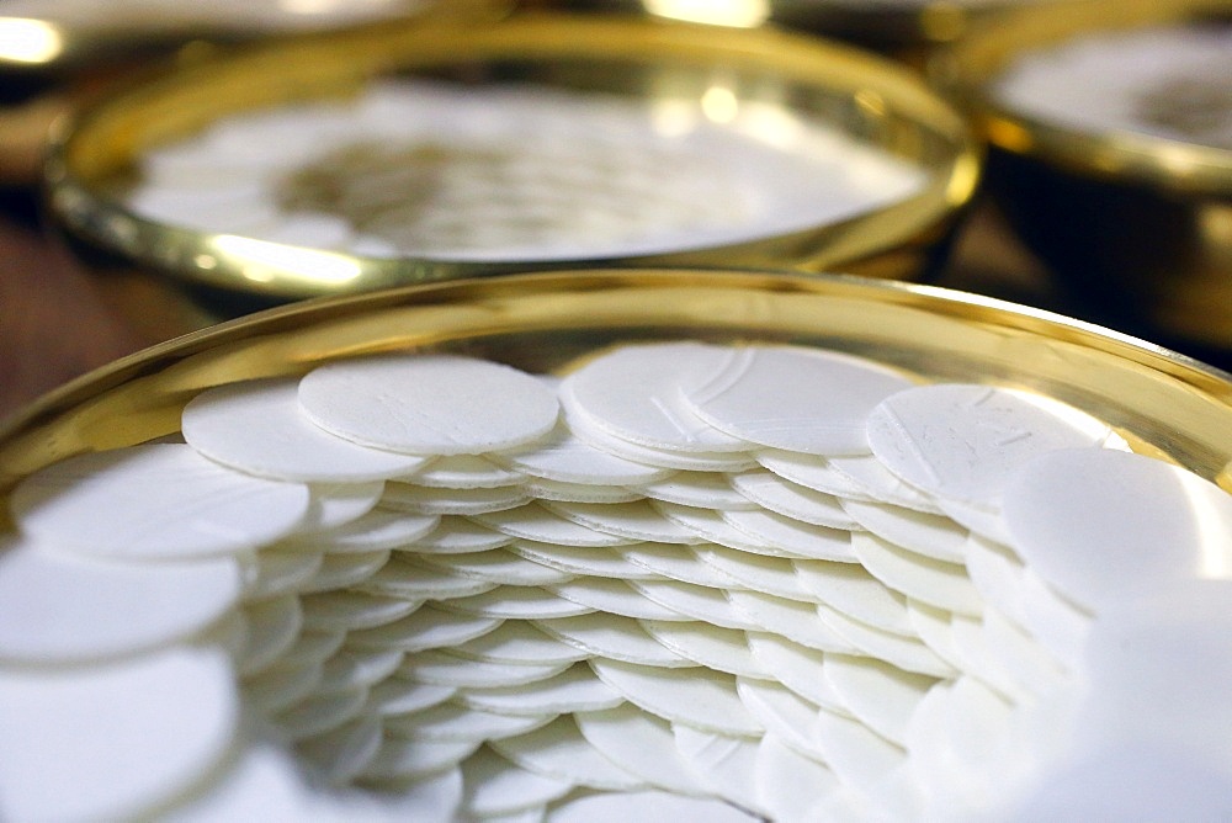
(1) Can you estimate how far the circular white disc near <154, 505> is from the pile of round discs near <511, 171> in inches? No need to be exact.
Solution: approximately 5 in
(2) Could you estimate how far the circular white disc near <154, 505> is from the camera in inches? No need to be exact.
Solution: approximately 8 in
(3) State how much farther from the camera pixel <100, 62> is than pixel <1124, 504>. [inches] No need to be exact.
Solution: approximately 5 in
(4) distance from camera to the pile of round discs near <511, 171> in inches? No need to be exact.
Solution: approximately 12 in
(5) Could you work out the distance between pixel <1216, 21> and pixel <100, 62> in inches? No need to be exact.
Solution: approximately 9 in
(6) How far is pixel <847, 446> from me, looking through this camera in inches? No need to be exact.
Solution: approximately 8 in
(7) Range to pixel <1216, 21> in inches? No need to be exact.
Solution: approximately 15 in
